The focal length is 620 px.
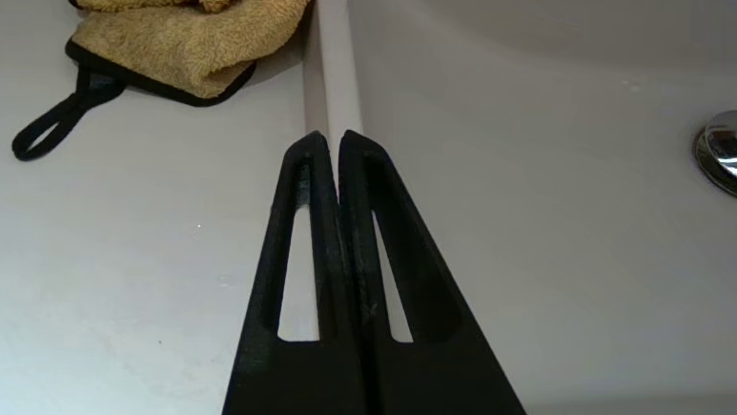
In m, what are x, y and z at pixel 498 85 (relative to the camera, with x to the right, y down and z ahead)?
(0.091, -0.088, 0.456)

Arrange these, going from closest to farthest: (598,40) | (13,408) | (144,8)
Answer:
(13,408), (144,8), (598,40)

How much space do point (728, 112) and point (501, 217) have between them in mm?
194

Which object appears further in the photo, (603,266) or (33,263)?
(603,266)

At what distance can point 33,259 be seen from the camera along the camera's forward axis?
27.3 centimetres

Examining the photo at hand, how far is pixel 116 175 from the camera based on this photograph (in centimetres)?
30.4

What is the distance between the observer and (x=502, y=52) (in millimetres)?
473

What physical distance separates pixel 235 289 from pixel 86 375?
7.4 cm

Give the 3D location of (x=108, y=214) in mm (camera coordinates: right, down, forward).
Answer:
(-129, 4, 292)

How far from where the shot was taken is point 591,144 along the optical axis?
442 millimetres

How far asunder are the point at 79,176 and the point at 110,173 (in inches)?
0.62

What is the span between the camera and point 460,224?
1.231ft

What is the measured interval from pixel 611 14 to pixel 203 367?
387mm

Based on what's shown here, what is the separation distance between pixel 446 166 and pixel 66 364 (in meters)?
0.249

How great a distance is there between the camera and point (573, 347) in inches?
13.52

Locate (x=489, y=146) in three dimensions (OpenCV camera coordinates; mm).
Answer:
(78, -41, 421)

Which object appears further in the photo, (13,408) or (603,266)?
(603,266)

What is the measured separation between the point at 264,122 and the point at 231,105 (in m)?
0.023

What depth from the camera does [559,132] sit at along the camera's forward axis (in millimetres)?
443

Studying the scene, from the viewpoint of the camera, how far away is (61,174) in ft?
0.984

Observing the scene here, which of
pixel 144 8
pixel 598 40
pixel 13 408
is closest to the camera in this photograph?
pixel 13 408

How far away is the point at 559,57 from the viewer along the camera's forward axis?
1.574 feet

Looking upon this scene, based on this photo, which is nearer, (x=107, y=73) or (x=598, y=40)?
(x=107, y=73)
